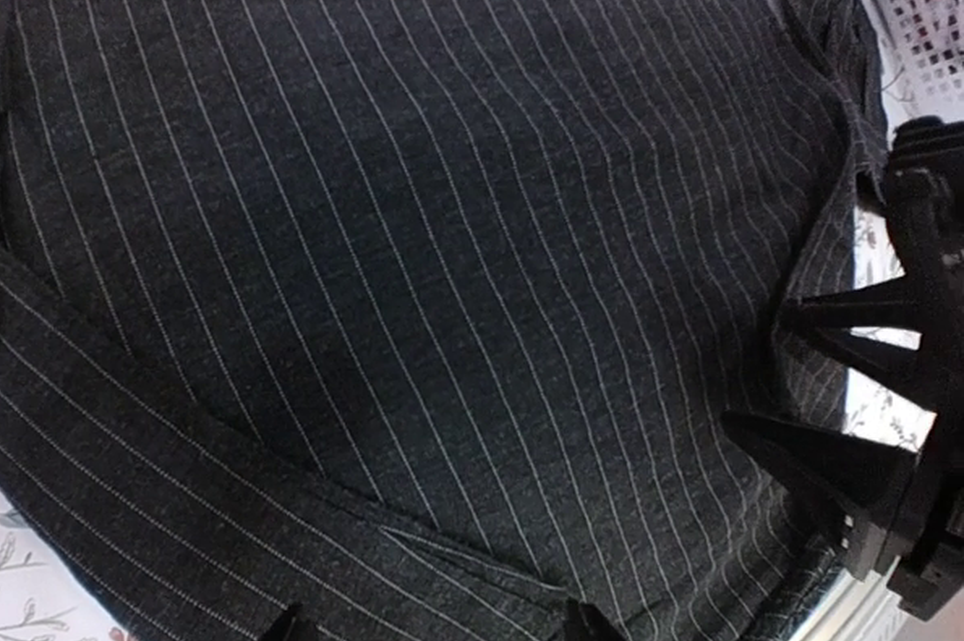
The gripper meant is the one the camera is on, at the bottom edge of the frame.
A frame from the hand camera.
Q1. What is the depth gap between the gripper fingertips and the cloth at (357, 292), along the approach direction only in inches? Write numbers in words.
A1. three inches

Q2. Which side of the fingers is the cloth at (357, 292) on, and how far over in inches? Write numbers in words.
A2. left by one inch

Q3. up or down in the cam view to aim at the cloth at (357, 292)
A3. up

